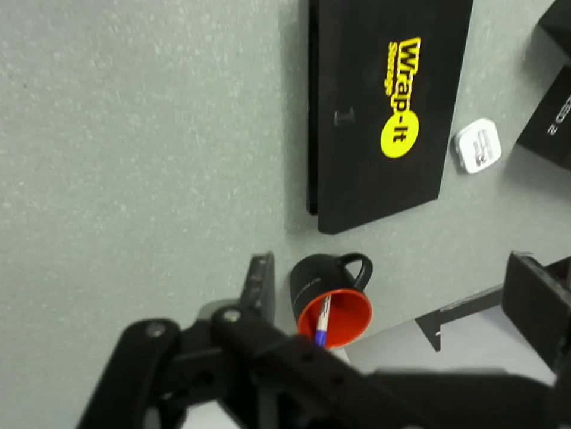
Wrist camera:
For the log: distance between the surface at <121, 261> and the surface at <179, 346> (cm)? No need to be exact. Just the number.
43
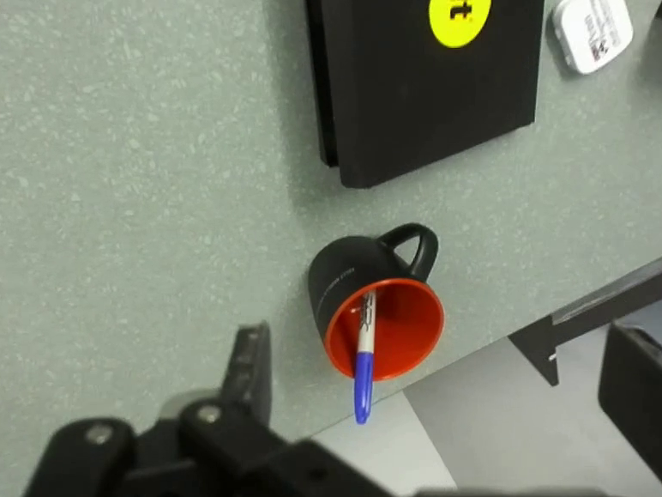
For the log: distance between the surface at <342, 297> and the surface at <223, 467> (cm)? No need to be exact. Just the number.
33
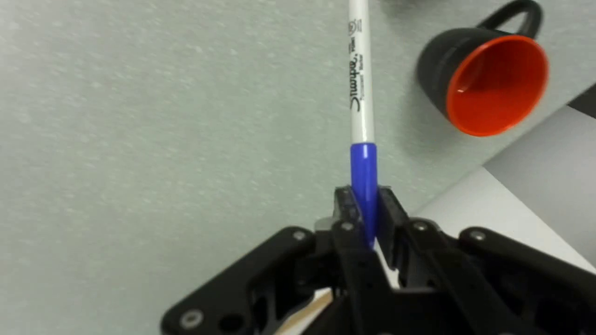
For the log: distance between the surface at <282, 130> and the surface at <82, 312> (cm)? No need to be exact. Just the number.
41
